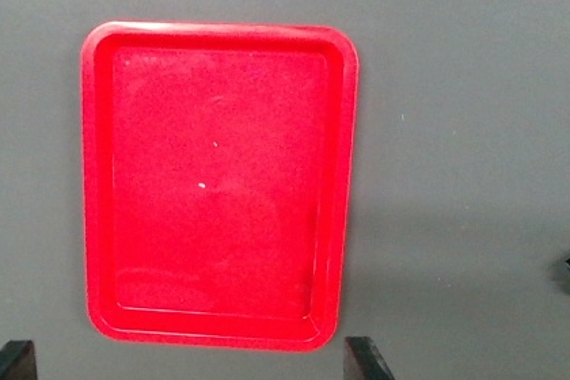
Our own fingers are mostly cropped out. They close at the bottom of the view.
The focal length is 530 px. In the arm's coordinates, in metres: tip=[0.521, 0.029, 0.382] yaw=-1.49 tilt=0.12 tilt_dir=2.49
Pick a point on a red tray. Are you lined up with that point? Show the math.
Red tray: pixel (215, 182)
Where the gripper would land: (244, 169)
Error right in the picture ≈ -0.031 m
Error up in the picture ≈ -0.015 m
Picture right, in the arm's axes = (cos(yaw), sin(yaw)) = (cos(-1.49), sin(-1.49)) = (0.081, -0.997)
Picture up, in the arm's axes = (-sin(yaw), cos(yaw)) = (0.997, 0.081)
Move = error right × picture right + error up × picture up = -0.031 × (0.081, -0.997) + (-0.015) × (0.997, 0.081) = (-0.017, 0.030) m
New position = tip + move = (0.521, 0.029) + (-0.017, 0.030) = (0.504, 0.059) m
Distance to move = √((-0.017)² + 0.030²) = 0.034 m
Lined up (within 0.02 m)? 0.034 ≥ 0.02, so no
